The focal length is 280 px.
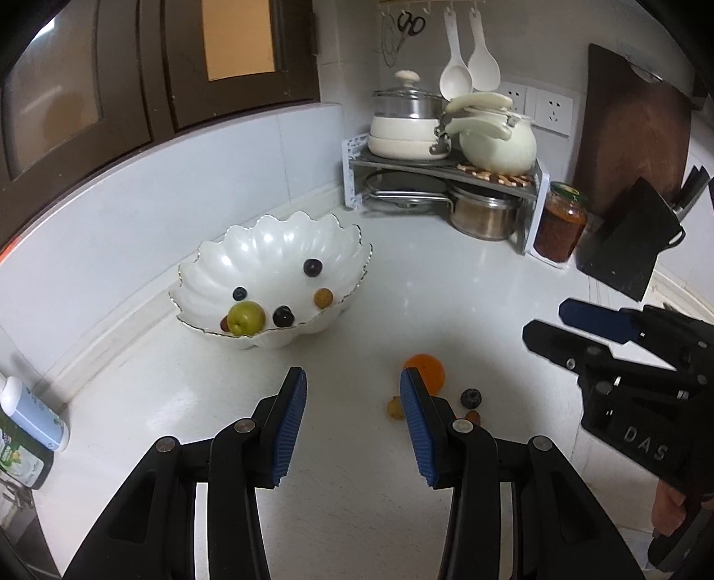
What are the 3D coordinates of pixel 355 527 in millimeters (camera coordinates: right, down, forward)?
(-1, 199, 169)

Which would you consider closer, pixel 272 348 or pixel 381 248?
pixel 272 348

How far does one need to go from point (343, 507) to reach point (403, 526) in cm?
5.6

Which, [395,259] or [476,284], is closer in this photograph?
[476,284]

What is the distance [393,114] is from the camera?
17.60 inches

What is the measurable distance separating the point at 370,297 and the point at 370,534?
0.30 meters

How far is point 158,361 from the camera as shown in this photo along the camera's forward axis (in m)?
0.31

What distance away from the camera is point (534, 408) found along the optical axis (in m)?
0.24

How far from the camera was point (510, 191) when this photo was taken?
0.40 m

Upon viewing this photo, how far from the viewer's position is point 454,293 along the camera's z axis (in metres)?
0.39

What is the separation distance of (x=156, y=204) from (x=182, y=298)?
0.15 metres

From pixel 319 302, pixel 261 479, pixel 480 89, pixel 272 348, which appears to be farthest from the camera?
pixel 480 89

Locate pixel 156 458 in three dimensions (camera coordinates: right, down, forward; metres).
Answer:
(-0.057, 0.047, 0.052)

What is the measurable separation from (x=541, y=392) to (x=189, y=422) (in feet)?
1.33

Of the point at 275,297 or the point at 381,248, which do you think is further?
the point at 381,248

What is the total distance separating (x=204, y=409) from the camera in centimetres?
25.8

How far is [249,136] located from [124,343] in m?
0.41

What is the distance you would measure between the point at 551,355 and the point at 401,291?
0.958 feet

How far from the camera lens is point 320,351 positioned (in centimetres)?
32.2

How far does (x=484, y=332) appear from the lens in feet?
1.08

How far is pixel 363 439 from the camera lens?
23.7 centimetres

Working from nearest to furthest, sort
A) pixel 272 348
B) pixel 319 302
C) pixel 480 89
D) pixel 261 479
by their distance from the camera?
pixel 261 479 < pixel 272 348 < pixel 319 302 < pixel 480 89

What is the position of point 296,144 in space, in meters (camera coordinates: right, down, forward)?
(-0.120, -0.293, 0.491)
